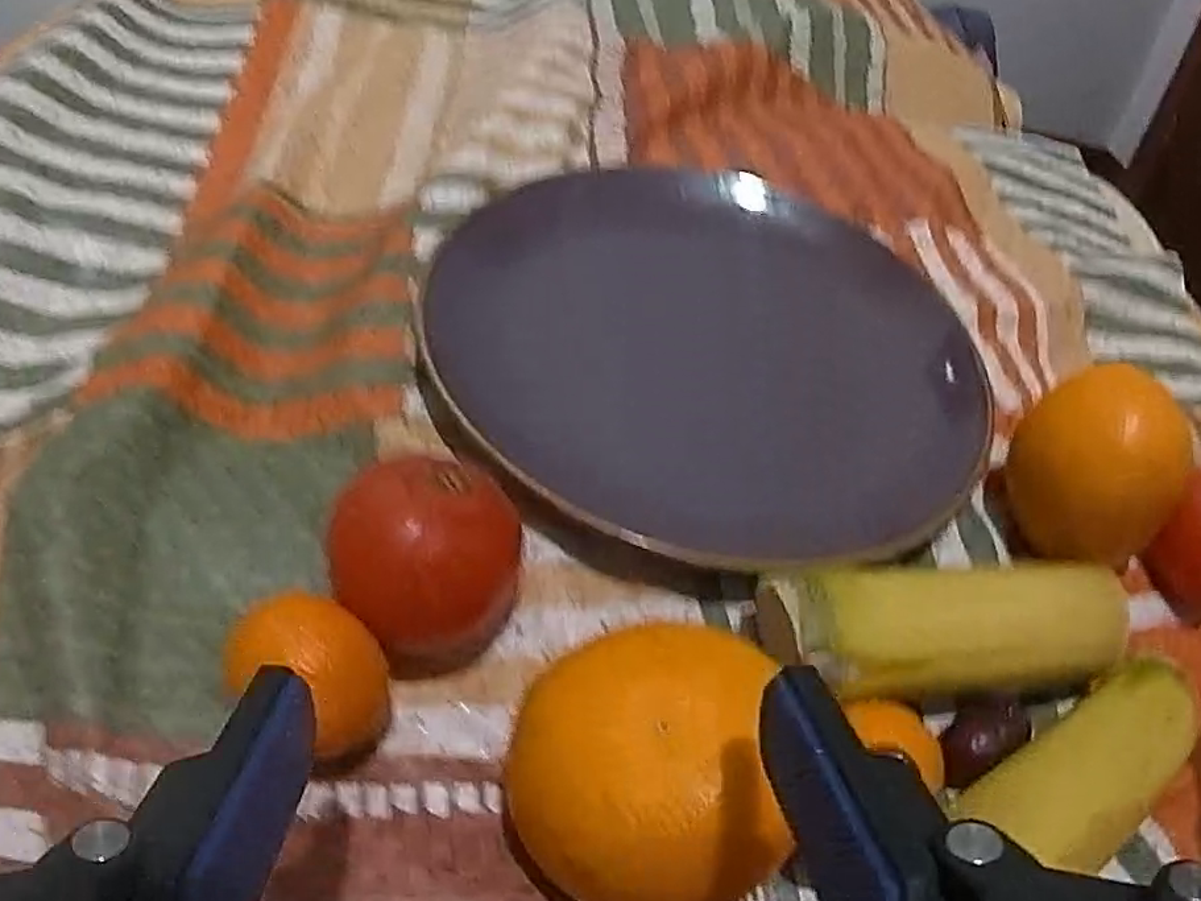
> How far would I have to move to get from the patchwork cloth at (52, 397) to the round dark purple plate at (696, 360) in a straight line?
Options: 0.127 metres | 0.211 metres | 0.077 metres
0.211 metres
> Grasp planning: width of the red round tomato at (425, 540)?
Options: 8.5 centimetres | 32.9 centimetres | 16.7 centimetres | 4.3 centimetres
4.3 centimetres
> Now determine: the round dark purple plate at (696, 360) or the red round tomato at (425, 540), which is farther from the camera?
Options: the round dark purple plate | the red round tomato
the round dark purple plate
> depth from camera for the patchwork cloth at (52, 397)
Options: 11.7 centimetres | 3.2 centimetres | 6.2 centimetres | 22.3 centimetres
22.3 centimetres
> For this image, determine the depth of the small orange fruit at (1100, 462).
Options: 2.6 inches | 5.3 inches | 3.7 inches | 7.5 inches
7.5 inches
